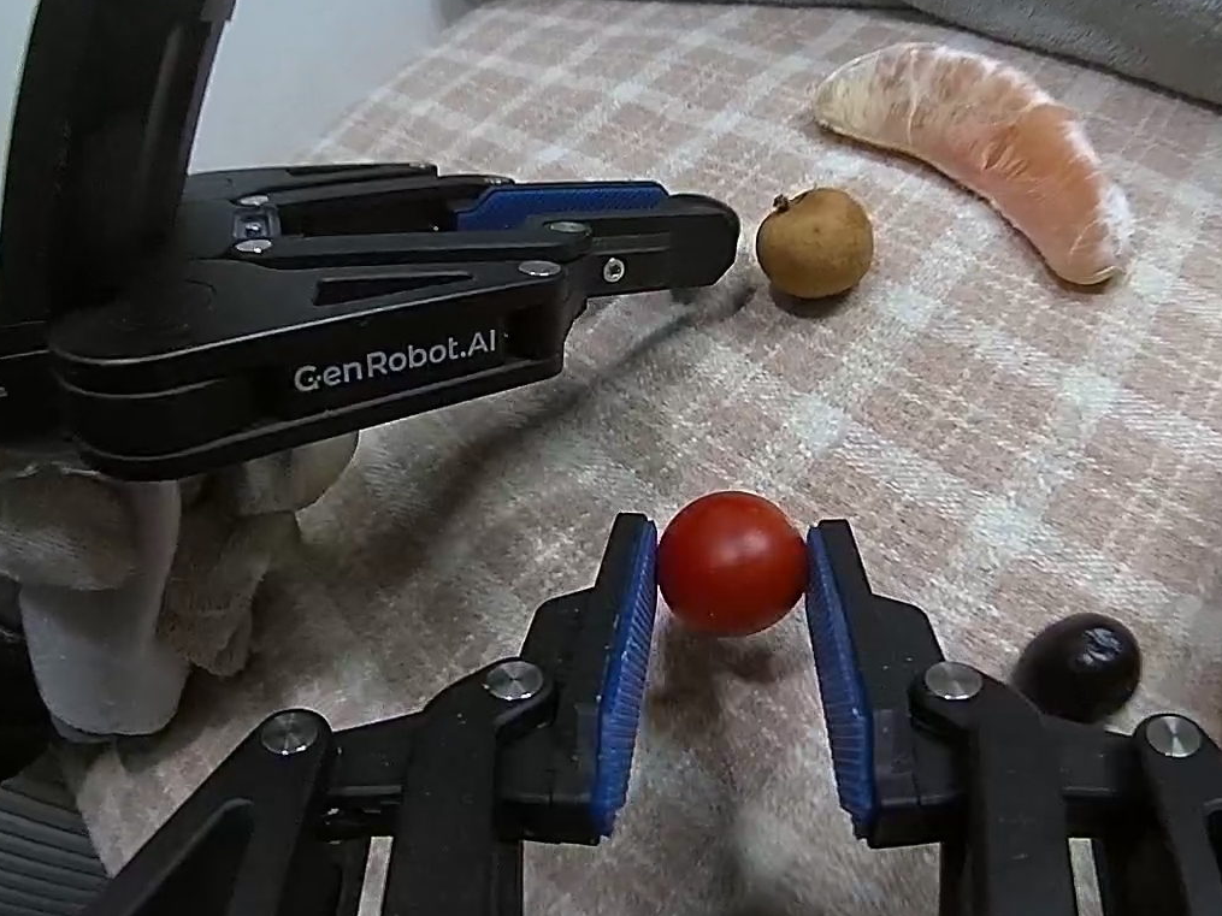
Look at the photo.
Length of the straight line joining the small brown fruit at (814, 241) and the cherry tomato at (727, 550) in cm?
~8 cm.

For my lab report, what is the width of the small brown fruit at (814, 241) in cm?
~3 cm.

Give me the depth of the small brown fruit at (814, 241). I need it in cm.
~17 cm.

